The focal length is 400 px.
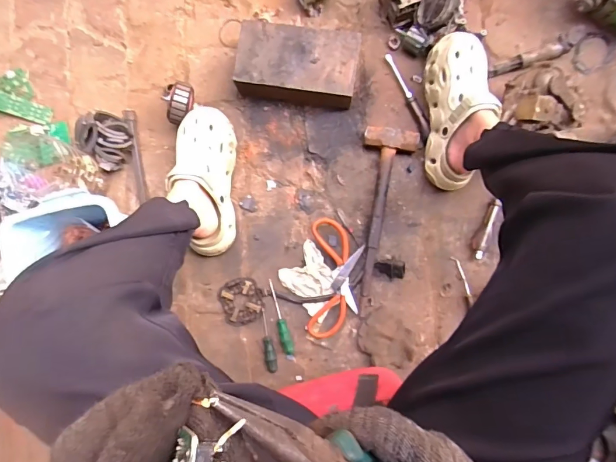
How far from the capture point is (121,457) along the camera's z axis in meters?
0.14

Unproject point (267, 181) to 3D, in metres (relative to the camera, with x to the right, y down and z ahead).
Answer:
(-0.079, -0.095, 0.791)

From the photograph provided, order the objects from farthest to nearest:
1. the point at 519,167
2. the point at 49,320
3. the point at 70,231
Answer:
the point at 70,231
the point at 519,167
the point at 49,320

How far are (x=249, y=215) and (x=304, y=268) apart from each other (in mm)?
149

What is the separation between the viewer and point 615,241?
290 millimetres

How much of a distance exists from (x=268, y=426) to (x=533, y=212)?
31.3 cm

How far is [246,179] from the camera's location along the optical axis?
79.3 centimetres

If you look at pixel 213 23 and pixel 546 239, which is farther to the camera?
pixel 213 23

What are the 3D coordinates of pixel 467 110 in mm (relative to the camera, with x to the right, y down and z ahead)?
(261, -197, 660)

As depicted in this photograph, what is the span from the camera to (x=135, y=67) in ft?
2.67

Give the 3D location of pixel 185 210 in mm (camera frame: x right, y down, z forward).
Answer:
(-179, -29, 589)

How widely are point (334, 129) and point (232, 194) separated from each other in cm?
23.5

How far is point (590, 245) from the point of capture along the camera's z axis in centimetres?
30.4

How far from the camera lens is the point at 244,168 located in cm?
79.6

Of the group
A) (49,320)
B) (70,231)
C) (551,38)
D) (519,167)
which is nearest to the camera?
(49,320)

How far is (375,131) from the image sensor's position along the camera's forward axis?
29.47 inches

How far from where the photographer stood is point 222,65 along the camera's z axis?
0.80 meters

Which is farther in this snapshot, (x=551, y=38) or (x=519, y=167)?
(x=551, y=38)

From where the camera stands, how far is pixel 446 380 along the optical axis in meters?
0.42

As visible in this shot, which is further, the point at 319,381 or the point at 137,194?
the point at 137,194

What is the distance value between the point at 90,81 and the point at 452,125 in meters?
0.70

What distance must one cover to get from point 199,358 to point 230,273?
36.1 centimetres

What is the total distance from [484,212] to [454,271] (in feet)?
0.40
